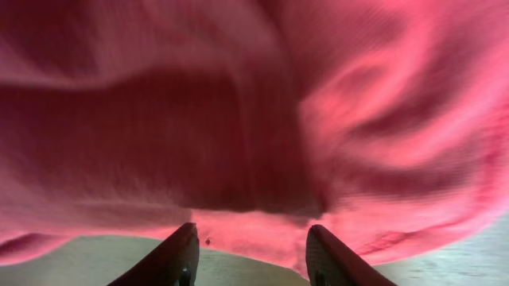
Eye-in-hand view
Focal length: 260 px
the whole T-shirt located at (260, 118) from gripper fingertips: 4.7 centimeters
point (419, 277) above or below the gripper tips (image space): below
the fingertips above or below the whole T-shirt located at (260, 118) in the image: below
